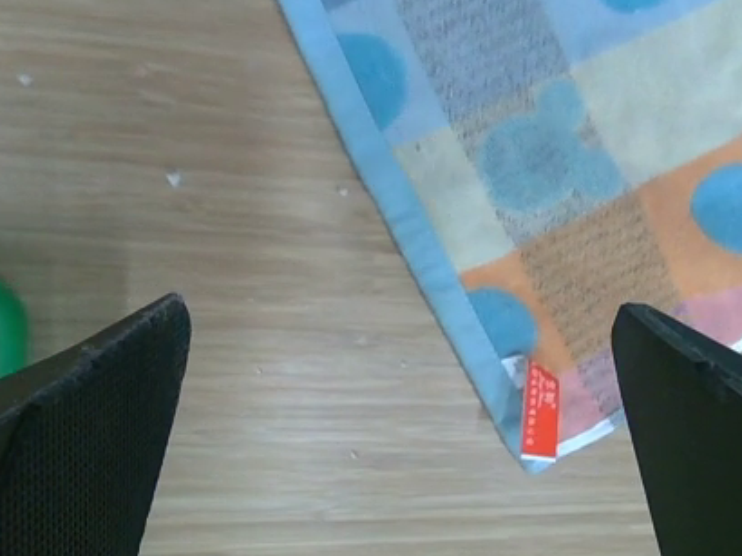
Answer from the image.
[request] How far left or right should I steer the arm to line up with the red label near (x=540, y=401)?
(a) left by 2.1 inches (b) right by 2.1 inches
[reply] (b)
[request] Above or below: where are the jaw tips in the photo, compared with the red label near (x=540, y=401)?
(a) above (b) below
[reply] (a)
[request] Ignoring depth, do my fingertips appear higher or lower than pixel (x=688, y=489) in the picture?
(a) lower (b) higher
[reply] (b)
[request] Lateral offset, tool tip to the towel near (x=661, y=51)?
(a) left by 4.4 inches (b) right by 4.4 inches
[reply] (b)
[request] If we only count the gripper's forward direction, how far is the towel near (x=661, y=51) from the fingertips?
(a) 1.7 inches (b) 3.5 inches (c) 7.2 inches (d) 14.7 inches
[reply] (c)
